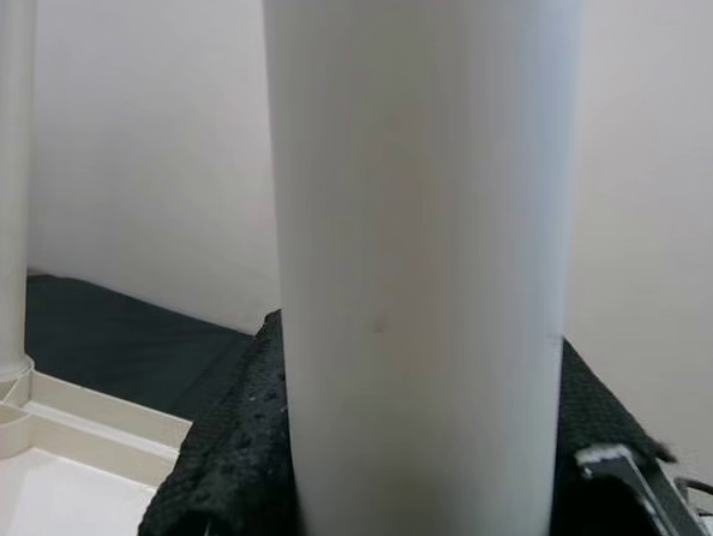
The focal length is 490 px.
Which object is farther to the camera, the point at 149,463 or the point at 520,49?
the point at 149,463

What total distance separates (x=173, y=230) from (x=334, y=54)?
754mm

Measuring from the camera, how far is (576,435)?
6.2 centimetres

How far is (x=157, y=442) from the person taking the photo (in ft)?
1.490

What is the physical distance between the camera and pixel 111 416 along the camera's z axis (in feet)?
1.534

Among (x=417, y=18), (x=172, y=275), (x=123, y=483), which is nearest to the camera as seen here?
(x=417, y=18)

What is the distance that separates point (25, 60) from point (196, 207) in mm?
308

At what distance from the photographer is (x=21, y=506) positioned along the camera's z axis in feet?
1.227

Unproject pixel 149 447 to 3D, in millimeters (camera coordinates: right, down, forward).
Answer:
(-190, 165, 444)

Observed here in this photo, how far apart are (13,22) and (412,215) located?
1.753ft

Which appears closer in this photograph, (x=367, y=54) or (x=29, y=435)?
(x=367, y=54)

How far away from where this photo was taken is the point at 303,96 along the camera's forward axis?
5.8cm

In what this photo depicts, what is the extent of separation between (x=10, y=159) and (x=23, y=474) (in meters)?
0.294

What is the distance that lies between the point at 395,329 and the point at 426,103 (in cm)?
2.5

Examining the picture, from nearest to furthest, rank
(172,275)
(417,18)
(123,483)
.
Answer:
(417,18), (123,483), (172,275)

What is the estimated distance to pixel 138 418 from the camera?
1.531 feet

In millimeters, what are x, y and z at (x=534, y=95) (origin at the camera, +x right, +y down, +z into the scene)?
(20, -19, 55)

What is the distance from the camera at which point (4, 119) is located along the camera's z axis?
0.463m

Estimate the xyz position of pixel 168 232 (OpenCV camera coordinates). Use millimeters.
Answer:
(-291, -54, 756)

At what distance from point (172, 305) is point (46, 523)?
0.446 meters

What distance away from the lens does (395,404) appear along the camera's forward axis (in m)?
0.056

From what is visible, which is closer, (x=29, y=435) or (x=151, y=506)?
(x=151, y=506)

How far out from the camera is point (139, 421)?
1.527 ft
